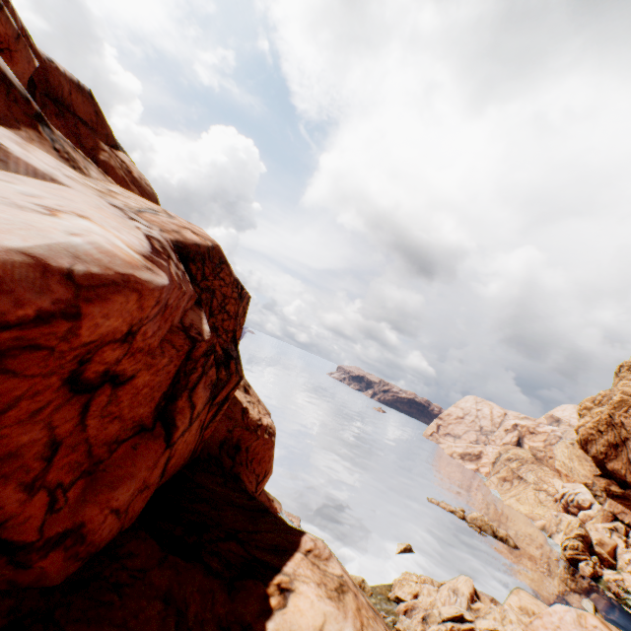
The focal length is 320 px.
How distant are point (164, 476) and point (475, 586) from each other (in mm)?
52413

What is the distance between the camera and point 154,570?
6.64 meters

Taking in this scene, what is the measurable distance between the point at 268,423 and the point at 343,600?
486 inches

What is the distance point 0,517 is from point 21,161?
7112mm

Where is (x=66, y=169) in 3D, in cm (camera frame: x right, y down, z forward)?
(-745, -438, 944)

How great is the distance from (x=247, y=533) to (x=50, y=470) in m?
5.66

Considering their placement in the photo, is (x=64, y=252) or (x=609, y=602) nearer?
(x=64, y=252)

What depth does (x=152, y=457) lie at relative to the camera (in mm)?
7453

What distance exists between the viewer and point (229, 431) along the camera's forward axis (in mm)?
16172

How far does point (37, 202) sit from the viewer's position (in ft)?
18.5

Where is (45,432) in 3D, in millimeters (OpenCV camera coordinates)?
(-4347, 1883, 5086)

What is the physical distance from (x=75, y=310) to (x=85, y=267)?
74cm

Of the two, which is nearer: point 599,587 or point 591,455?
point 591,455

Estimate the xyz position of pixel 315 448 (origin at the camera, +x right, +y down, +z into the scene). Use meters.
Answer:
(0.11, 29.42, 70.00)

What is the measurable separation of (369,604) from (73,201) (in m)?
13.1

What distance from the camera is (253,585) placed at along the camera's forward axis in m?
7.46

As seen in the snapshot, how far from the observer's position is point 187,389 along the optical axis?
8805 mm

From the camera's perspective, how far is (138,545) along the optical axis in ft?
22.8

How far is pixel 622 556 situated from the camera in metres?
62.9

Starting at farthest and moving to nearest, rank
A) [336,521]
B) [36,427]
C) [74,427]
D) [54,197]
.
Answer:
[336,521], [54,197], [74,427], [36,427]

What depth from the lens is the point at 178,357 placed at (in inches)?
312

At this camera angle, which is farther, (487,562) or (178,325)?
(487,562)

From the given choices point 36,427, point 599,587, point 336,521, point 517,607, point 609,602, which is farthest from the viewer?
point 599,587
